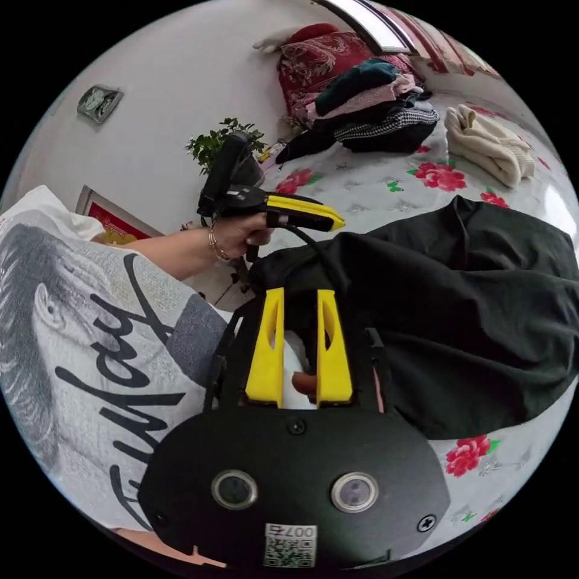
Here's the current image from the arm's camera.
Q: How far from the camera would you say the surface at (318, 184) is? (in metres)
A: 0.477 m.
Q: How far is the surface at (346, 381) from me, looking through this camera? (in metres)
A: 0.062 m.
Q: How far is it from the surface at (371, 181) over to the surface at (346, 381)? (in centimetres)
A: 47.9 cm.
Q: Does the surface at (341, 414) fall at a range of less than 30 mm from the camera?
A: No.
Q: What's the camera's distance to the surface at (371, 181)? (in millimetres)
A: 355 mm.
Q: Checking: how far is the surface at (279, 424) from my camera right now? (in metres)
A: 0.044 m.
